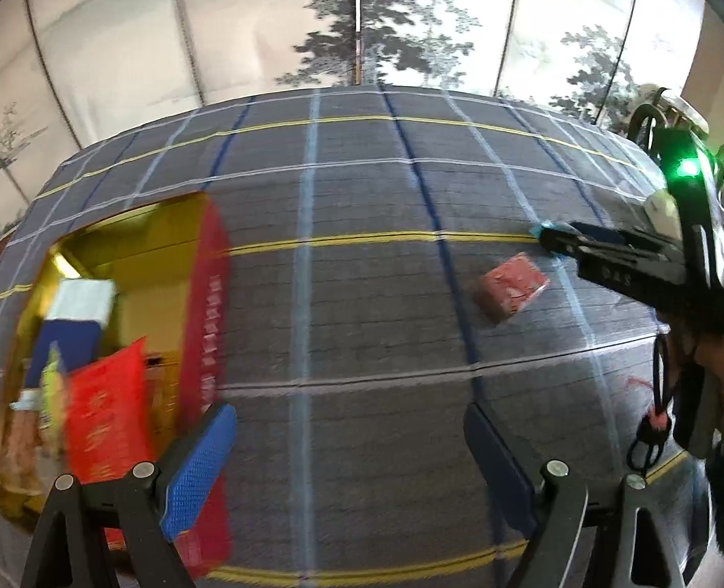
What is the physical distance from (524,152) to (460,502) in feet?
1.272

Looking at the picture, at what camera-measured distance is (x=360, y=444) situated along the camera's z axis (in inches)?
6.02

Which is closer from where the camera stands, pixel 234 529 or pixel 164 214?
pixel 234 529

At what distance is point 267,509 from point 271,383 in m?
0.073

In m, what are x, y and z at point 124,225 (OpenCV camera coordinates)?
(-0.188, -0.059, 0.196)

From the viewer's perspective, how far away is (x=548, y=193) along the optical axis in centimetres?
28.8

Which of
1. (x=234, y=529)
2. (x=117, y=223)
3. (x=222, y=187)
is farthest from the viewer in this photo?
(x=222, y=187)

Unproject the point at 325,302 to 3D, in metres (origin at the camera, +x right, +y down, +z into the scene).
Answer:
(-0.023, 0.006, 0.202)

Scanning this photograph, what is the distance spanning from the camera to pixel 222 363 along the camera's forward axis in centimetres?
17.5

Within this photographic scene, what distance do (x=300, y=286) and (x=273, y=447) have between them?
0.346 ft

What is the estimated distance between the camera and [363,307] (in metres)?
0.201

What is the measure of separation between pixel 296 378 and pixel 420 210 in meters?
0.168

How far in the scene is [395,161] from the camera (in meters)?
0.299

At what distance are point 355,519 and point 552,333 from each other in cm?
17.5

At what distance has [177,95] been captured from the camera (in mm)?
727

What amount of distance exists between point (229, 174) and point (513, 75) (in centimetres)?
106.6

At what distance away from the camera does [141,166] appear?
31.8 centimetres

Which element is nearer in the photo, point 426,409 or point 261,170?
point 426,409

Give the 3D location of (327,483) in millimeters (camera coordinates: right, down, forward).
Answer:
(-17, 97, 140)

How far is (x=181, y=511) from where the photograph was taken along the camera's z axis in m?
0.055

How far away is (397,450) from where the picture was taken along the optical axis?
0.151 metres

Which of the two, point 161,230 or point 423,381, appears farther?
point 161,230

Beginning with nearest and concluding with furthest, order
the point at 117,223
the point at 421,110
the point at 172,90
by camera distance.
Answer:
1. the point at 117,223
2. the point at 421,110
3. the point at 172,90
